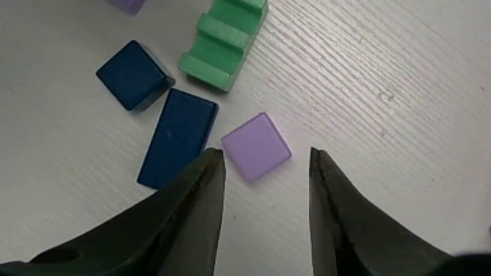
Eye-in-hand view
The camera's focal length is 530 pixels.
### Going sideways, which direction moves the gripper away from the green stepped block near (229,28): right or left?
right

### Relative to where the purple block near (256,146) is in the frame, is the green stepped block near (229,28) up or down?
up

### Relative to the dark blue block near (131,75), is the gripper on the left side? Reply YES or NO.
NO

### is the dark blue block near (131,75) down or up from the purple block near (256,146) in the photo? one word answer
up

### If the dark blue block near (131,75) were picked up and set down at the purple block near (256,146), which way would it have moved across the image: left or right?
right

